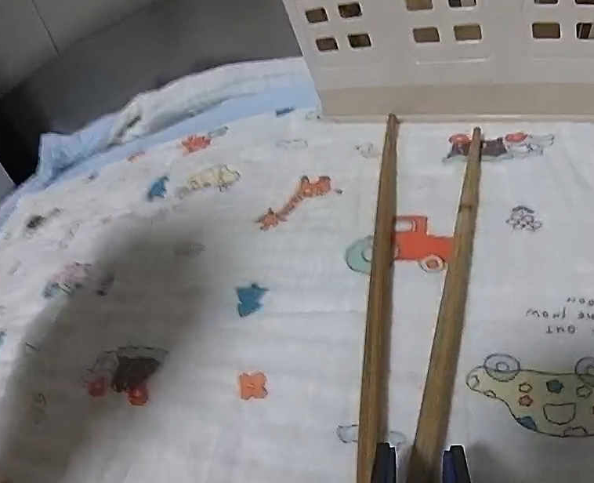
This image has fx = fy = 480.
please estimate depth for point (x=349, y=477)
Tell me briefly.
Maybe 128 mm.
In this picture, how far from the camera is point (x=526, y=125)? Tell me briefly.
The depth is 229 mm.
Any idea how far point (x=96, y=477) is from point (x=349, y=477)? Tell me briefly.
I get 107 mm.
